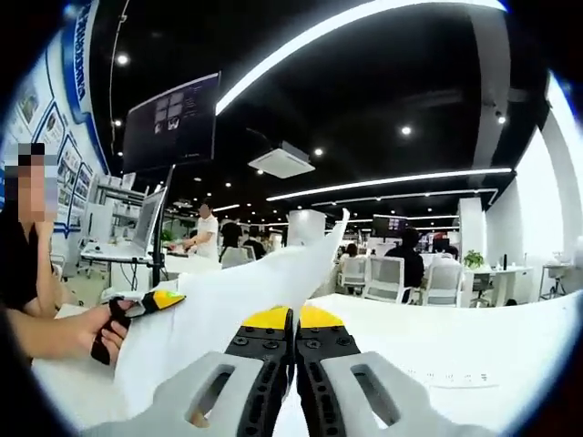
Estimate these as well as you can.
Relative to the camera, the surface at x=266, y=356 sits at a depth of 7 cm.
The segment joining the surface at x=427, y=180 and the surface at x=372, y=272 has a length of 347 cm.
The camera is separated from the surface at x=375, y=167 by 382 cm.
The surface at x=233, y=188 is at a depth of 550 cm.
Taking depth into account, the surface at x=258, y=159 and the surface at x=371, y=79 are 237 cm apart.
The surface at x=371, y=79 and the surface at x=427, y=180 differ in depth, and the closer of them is the surface at x=371, y=79.
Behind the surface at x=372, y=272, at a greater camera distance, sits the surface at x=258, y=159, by 130 cm.
